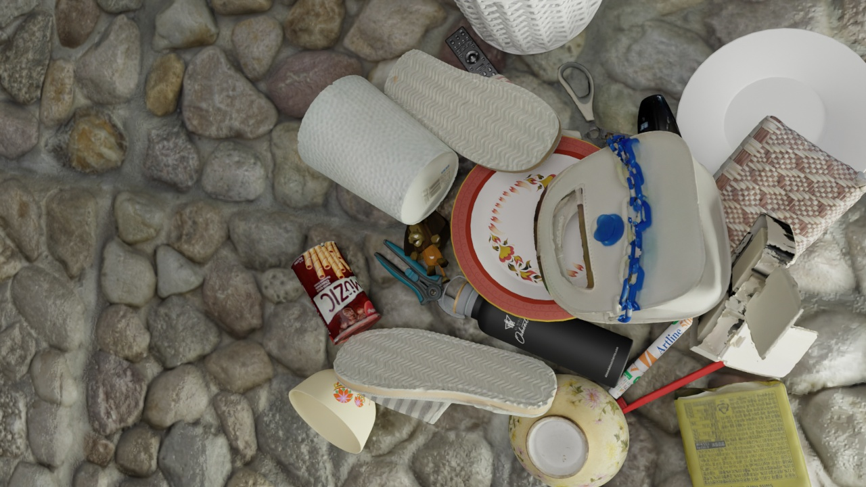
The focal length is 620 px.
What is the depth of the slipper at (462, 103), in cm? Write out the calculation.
Edges: (387, 75), (556, 147)
Actual span parallel to the image plane ~ 22.9 cm
Span in the image = sqrt((556 - 387)**2 + (147 - 75)**2) = 184 px
Distance from the camera = focal length * actual span / span in the image = 620 * 22.9 / 184 = 77.2 cm
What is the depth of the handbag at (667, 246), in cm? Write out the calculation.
Edges: (535, 231), (727, 231)
Actual span parallel to the image plane ~ 20.2 cm
Span in the image = 727 - 535 = 192 px
Distance from the camera = focal length * actual span / span in the image = 620 * 20.2 / 192 = 65.2 cm
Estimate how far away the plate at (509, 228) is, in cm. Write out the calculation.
Edges: (563, 135), (562, 321)
Actual span parallel to the image plane ~ 22.4 cm
Span in the image = sqrt((563 - 562)**2 + (321 - 135)**2) = 186 px
Distance from the camera = focal length * actual span / span in the image = 620 * 22.4 / 186 = 74.7 cm
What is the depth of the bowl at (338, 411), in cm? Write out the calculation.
Edges: (290, 389), (363, 448)
Actual span parallel to the image plane ~ 12.1 cm
Span in the image = sqrt((363 - 290)**2 + (448 - 389)**2) = 94 px
Distance from the camera = focal length * actual span / span in the image = 620 * 12.1 / 94 = 79.8 cm
